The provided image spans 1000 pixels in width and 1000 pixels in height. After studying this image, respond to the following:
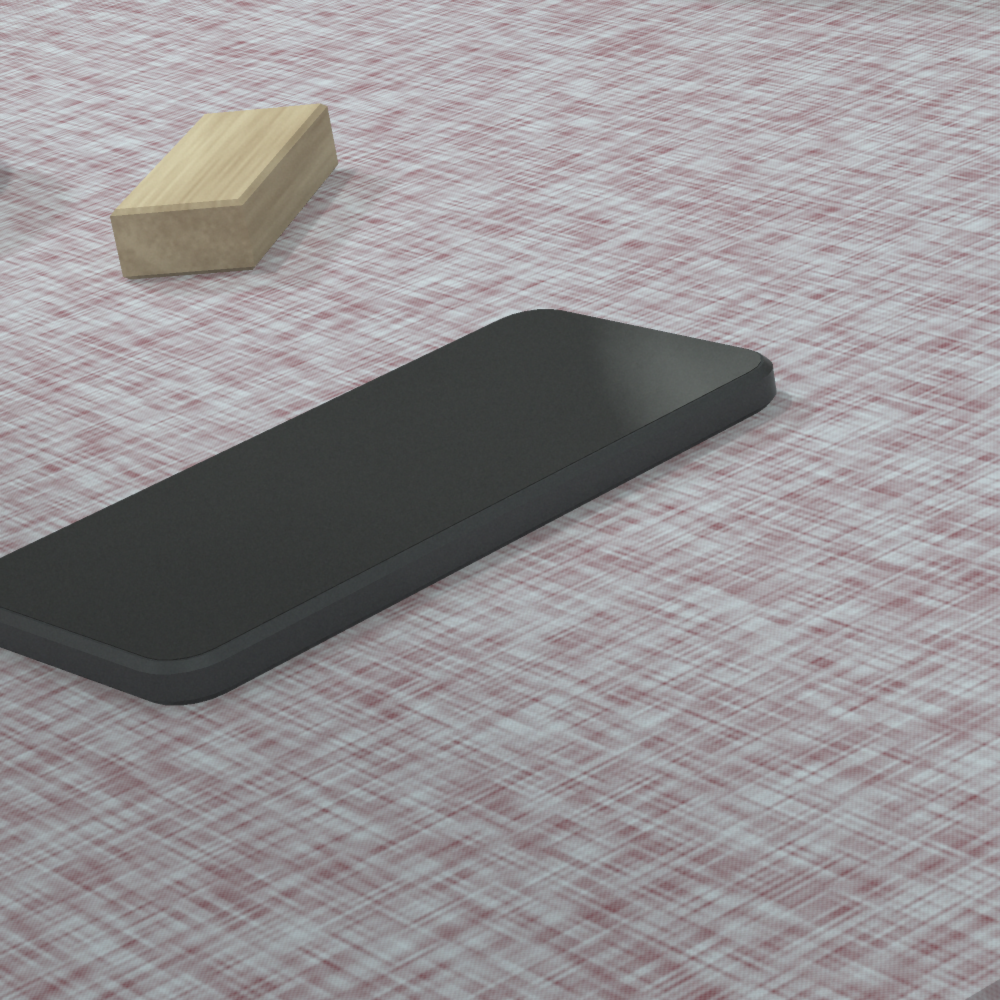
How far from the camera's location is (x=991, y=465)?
2.114 ft

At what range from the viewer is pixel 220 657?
607 millimetres

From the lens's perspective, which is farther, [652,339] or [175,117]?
[175,117]

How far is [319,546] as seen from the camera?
25.16 inches

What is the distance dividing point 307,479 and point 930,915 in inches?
7.74

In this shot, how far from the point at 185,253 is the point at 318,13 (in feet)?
0.675

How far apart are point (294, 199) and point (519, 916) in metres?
0.338

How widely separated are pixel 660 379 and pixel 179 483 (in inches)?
3.55

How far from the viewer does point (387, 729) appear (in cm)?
58.8

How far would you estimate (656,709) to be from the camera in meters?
0.578

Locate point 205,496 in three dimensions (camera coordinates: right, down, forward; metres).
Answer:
(-0.053, -0.001, 0.669)

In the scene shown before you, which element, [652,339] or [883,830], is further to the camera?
[652,339]

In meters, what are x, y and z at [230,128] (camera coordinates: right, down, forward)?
(-0.062, -0.085, 0.853)

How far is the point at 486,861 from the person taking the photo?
542 millimetres

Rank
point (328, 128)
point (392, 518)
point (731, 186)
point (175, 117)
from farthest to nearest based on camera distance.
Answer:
point (175, 117)
point (328, 128)
point (731, 186)
point (392, 518)

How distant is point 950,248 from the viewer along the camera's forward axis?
74.8 centimetres

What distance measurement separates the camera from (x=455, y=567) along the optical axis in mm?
638
